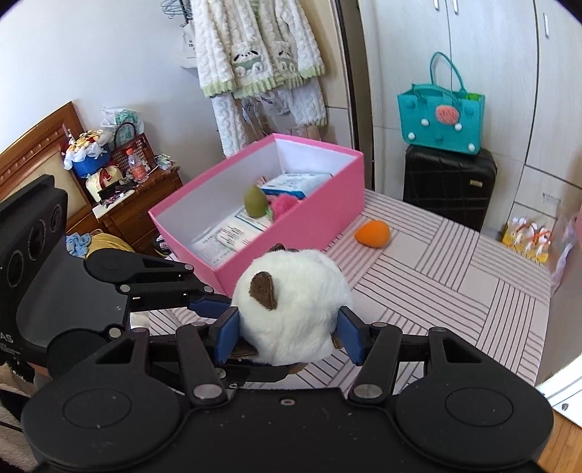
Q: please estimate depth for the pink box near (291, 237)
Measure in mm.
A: Approximately 341 mm
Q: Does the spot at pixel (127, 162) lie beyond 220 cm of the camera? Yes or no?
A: No
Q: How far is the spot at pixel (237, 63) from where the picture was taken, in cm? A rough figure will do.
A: Approximately 87 cm
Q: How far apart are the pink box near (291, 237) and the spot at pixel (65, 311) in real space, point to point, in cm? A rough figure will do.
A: Approximately 27 cm
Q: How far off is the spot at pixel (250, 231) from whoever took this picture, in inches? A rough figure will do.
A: Approximately 17 in
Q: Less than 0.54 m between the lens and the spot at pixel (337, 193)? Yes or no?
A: Yes
